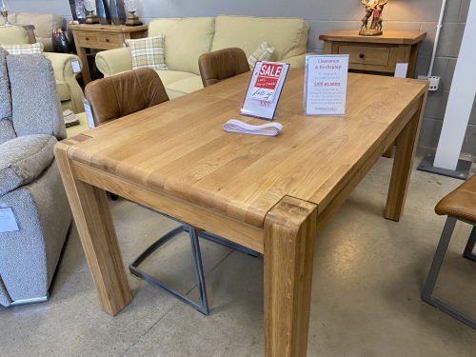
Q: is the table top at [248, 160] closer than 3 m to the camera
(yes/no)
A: Yes.
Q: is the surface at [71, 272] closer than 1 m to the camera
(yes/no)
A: No.
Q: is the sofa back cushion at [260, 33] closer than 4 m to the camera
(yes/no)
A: Yes.
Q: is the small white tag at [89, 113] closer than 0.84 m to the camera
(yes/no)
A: No.
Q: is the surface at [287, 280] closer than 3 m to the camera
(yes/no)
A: Yes.
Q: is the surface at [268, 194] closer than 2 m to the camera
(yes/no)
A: Yes.
